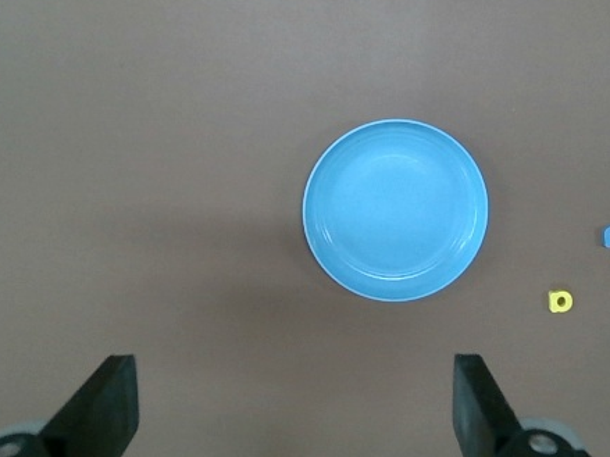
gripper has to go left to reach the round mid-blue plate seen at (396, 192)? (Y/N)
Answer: N
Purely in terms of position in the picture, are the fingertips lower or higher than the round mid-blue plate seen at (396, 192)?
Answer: lower
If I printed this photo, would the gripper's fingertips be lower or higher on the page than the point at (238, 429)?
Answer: higher
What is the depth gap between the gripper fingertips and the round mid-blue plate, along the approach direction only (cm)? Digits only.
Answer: 42.7
